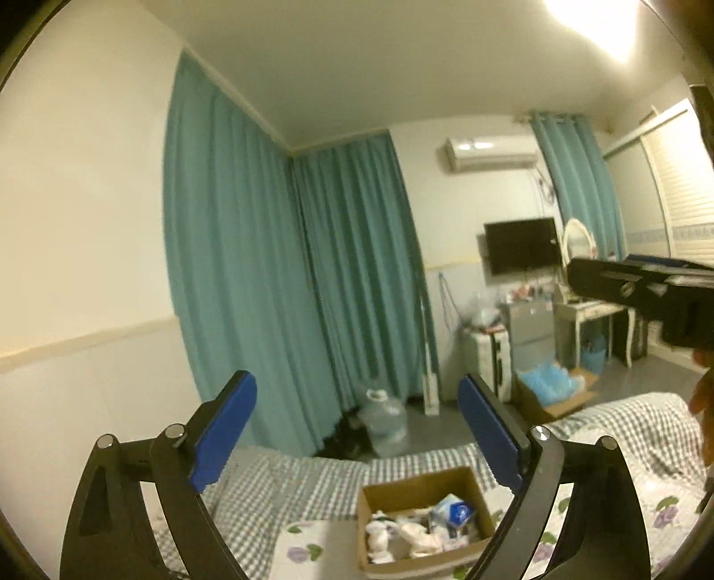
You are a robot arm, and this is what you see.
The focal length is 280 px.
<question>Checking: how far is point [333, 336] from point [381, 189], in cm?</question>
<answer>126.5 cm</answer>
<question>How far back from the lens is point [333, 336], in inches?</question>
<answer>86.8 in</answer>
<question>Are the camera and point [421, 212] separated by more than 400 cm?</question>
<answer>no</answer>
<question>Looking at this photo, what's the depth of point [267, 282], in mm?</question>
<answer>1446 mm</answer>
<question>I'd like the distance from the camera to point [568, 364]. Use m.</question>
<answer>1.688 m</answer>
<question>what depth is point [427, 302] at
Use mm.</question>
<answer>2105 mm</answer>
